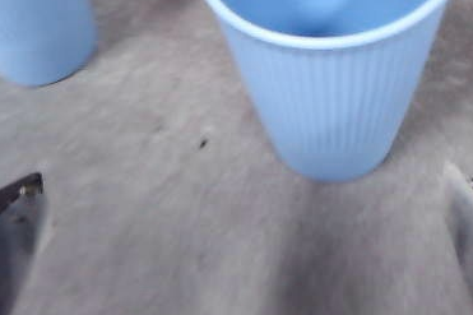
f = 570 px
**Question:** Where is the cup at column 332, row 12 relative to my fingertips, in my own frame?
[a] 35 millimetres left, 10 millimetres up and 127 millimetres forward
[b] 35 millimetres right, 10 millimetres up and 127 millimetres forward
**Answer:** b

